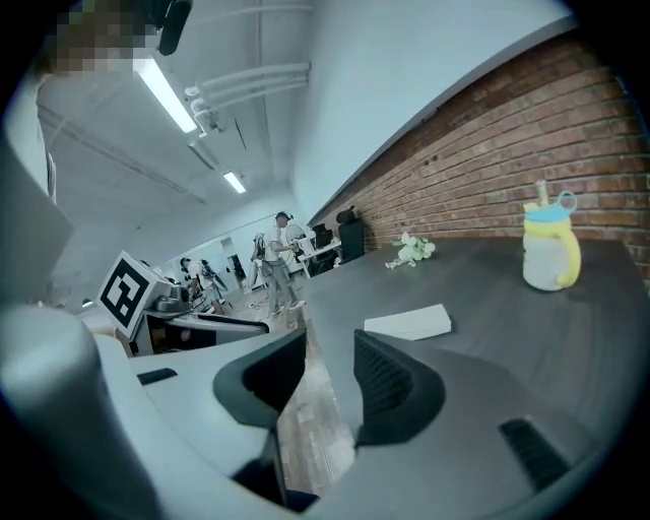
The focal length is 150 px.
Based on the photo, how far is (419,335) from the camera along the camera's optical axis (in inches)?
9.34

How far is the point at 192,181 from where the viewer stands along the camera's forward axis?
272.5cm

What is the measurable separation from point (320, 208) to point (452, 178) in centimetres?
227.7

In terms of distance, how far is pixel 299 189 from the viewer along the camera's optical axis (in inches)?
146.14

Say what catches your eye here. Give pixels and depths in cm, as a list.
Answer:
- case [409,321]: 26.0 cm

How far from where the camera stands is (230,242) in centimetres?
436.5

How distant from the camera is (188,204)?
3.67 meters

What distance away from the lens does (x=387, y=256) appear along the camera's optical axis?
31.44 inches

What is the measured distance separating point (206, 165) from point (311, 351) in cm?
317.9

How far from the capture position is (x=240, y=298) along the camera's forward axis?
418.8cm

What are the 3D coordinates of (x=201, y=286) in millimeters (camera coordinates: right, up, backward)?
(-2493, -587, -2536)

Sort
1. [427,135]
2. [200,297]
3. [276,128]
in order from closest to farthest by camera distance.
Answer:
[427,135] → [276,128] → [200,297]

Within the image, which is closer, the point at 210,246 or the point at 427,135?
the point at 427,135

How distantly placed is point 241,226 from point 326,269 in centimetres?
354.9

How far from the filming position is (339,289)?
0.61 meters

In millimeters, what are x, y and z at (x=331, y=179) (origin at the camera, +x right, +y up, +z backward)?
(59, 979, -1799)

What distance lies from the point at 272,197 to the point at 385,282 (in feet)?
15.48

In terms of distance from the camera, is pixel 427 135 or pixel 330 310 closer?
pixel 330 310
